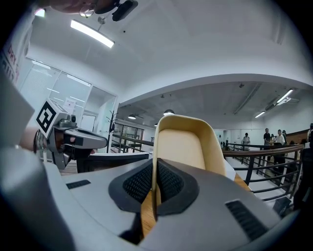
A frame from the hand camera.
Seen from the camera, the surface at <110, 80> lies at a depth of 2.2m.
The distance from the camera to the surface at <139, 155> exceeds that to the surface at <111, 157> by 0.1m.
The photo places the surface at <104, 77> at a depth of 2.0m.
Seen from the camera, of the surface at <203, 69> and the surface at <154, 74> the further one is the surface at <154, 74>.
